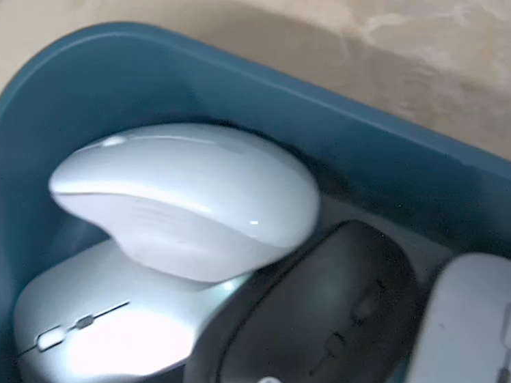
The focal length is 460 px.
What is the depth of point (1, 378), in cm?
19.6
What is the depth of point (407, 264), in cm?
18.0
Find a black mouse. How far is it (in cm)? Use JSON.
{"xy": [301, 345], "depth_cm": 16.4}
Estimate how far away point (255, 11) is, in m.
0.235
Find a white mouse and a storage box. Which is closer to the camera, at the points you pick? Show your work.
White mouse: at (201, 198), depth ~ 16.8 cm
Storage box: at (123, 75), depth ~ 18.9 cm
Depths: 16.8 < 18.9
Closer: white mouse
